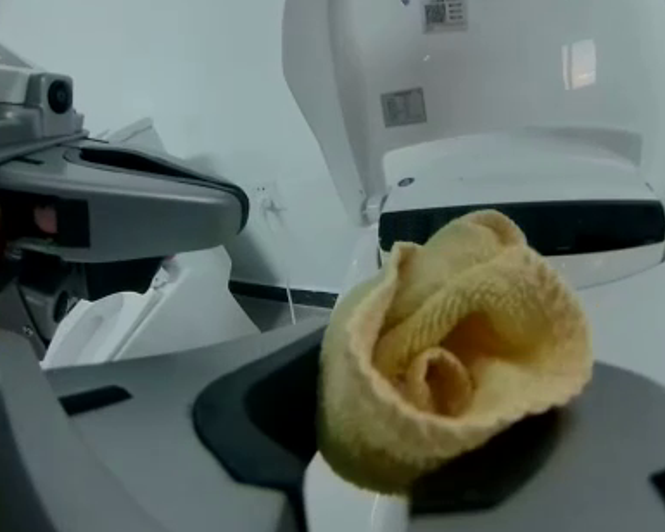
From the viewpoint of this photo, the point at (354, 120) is 272 millimetres away.
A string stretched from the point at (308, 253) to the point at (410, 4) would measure 622 millimetres.
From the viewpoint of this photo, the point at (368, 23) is 202 millimetres away.
